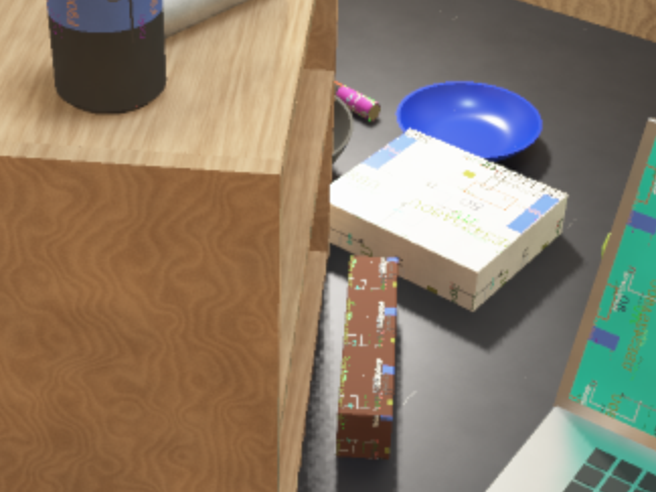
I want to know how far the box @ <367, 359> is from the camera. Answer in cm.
I'd estimate 97.3 cm.
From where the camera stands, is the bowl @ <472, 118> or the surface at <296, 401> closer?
That's the surface at <296, 401>.
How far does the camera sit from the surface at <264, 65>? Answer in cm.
68.5 cm.
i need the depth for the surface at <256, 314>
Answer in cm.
It's about 65.5 cm away.
